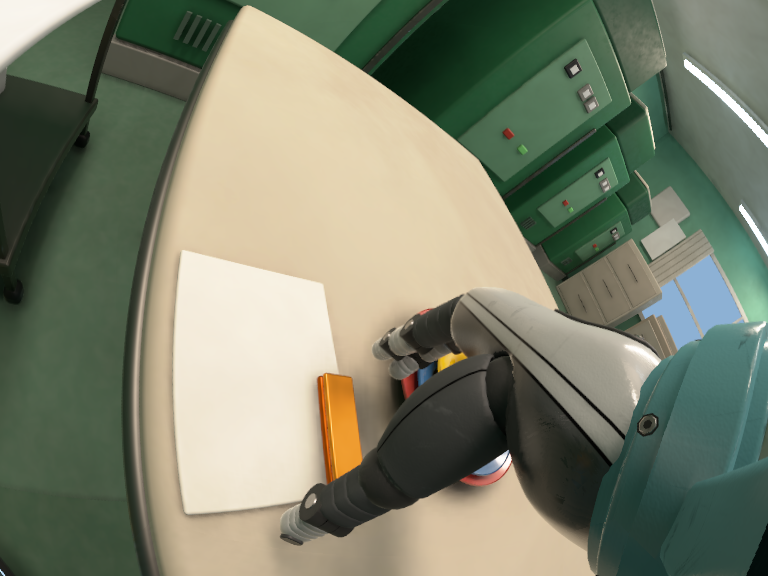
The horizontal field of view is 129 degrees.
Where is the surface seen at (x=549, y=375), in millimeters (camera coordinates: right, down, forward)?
(35, 18, 64)

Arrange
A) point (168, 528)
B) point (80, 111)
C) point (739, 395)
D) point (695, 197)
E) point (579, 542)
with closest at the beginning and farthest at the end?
point (739, 395)
point (579, 542)
point (168, 528)
point (80, 111)
point (695, 197)

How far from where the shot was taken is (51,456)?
0.440 metres

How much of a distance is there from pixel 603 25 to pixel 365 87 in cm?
205.4

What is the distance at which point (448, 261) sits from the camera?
44.6 cm

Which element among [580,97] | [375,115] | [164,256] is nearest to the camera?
[164,256]

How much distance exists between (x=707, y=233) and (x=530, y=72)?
4744 millimetres

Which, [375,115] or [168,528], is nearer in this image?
[168,528]

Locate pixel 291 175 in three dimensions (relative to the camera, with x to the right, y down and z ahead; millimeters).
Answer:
(-88, -107, 305)

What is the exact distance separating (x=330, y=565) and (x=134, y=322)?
196 millimetres

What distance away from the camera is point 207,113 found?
0.864ft

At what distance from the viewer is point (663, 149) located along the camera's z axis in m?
4.328

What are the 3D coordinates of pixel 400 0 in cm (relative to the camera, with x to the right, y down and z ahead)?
(7.4, -129.8, 115.6)

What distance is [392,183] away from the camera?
45.3 cm

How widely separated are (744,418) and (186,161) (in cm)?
30.7

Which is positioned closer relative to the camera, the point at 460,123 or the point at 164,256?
the point at 164,256

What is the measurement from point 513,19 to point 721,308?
199.56 inches

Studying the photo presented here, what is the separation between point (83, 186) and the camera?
784 mm

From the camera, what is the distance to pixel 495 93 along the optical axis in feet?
6.038

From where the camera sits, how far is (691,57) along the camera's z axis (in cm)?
208.6

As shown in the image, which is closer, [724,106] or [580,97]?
[580,97]

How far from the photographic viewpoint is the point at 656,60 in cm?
163.5

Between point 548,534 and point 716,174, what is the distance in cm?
621.7
